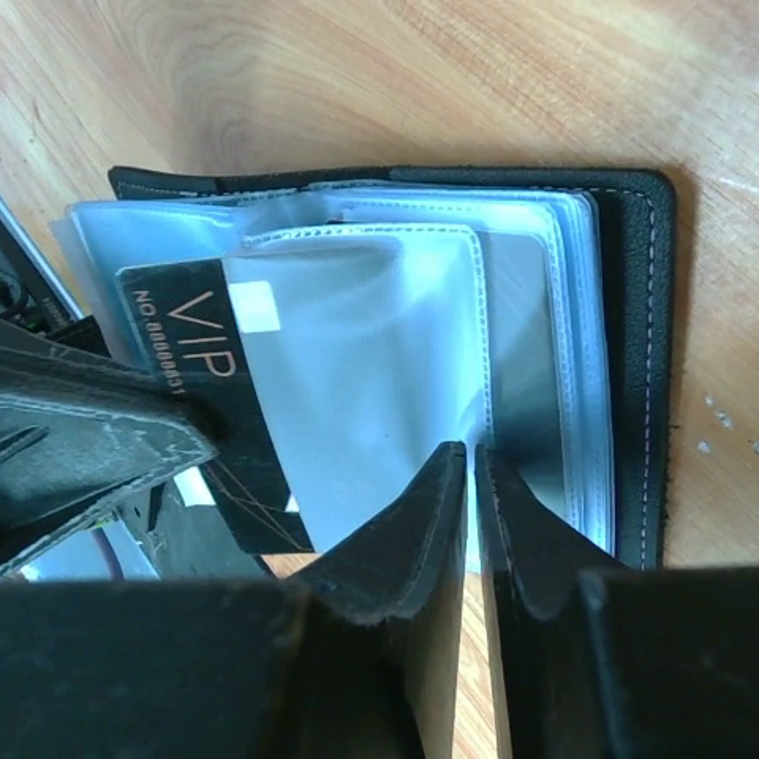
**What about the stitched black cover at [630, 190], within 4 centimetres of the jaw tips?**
no

